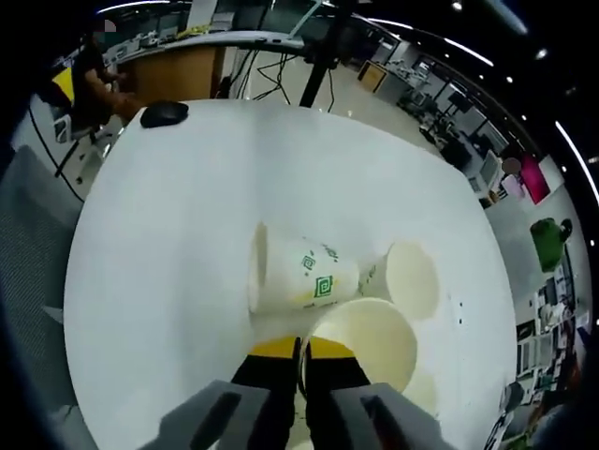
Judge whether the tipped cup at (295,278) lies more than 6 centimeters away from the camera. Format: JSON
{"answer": true}
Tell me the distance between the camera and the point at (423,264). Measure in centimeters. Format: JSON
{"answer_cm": 15.6}
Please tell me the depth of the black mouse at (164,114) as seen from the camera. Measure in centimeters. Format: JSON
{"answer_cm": 22.5}
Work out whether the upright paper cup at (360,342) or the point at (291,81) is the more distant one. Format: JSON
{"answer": "point at (291,81)"}
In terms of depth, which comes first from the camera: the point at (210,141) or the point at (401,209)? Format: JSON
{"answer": "point at (210,141)"}
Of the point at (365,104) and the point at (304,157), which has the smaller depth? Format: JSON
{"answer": "point at (304,157)"}
